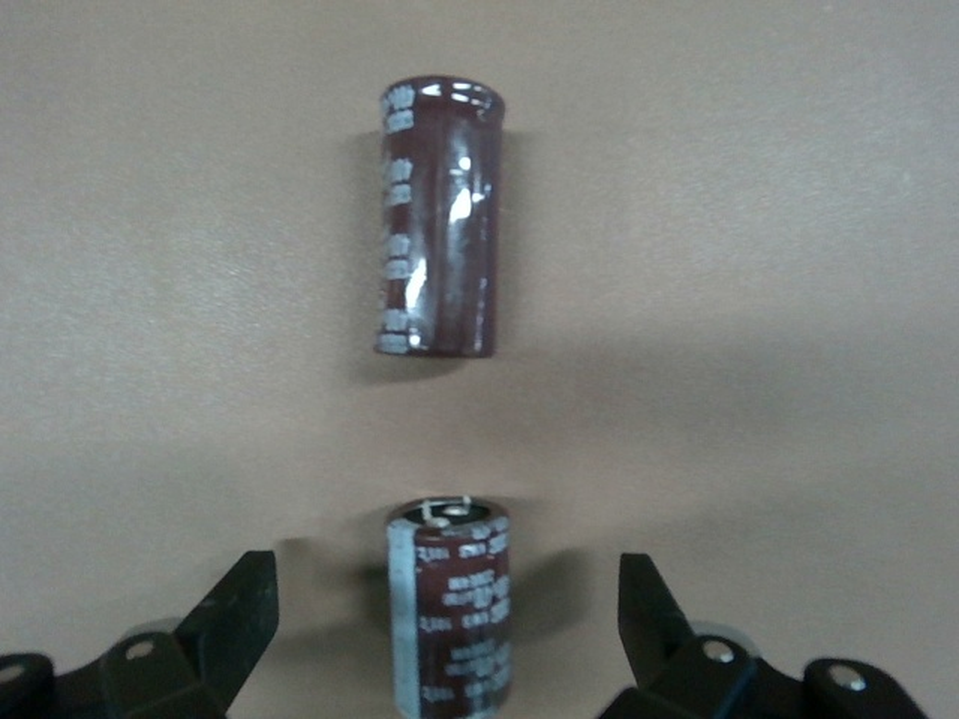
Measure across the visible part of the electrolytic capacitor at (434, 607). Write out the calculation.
Actual size ≈ 2.8 cm
Opposite edges: (390, 609), (510, 606)
Size in the image = √((510 - 390)² + (609 - 606)²) = 120 px
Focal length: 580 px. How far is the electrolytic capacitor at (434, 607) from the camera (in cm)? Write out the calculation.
Distance from the camera = focal length · actual size / size in the image = 580 · 2.8 / 120 = 13.5 cm
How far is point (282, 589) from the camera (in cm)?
15.6
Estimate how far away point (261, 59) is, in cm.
15.0
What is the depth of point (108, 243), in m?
0.149
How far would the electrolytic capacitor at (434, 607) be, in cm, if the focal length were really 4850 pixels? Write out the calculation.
Distance from the camera = focal length · actual size / size in the image = 4850 · 2.8 / 120 = 113.2 cm
